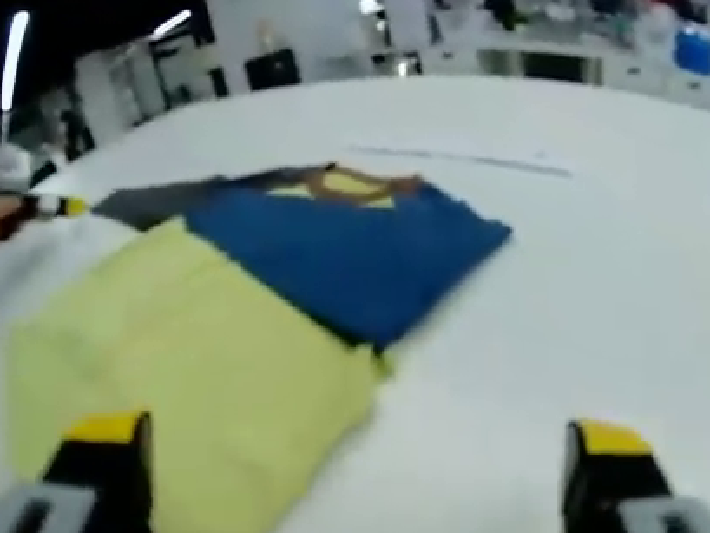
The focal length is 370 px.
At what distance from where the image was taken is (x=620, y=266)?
0.214m

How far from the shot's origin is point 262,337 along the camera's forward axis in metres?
0.223

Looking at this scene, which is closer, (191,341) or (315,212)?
(191,341)

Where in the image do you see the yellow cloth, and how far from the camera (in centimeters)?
(188, 384), 19.7 centimeters

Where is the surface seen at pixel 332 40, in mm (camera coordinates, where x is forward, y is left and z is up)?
(2603, 185, 1873)

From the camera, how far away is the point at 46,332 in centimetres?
26.4

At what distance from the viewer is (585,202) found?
0.941 feet

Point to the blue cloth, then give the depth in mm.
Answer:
(344, 245), 286 mm

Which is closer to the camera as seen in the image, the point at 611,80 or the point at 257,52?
the point at 611,80

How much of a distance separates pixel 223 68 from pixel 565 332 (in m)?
3.522

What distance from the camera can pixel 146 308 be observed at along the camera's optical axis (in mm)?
267

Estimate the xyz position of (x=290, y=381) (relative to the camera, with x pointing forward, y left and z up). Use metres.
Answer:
(0.191, 0.035, -0.063)

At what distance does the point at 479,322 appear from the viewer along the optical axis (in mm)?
206

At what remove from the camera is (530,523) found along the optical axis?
0.357 feet

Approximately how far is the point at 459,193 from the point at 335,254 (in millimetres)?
144

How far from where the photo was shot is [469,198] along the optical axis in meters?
0.325

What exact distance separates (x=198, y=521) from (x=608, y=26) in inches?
253.04

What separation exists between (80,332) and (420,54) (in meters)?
2.443

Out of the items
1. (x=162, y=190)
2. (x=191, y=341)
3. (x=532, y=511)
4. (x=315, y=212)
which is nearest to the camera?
(x=532, y=511)
